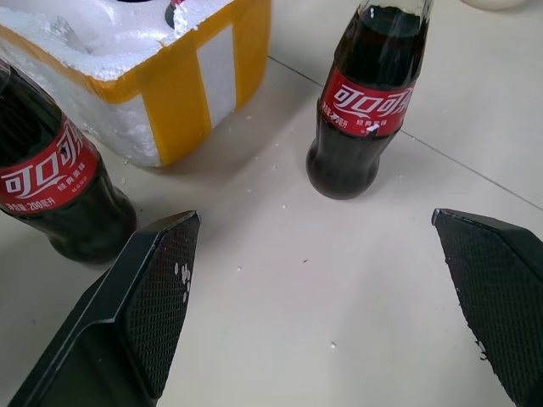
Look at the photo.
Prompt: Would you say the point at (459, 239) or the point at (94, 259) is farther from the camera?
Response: the point at (94, 259)

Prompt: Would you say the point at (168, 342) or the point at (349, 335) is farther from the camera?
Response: the point at (349, 335)

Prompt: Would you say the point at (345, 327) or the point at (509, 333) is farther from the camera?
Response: the point at (345, 327)

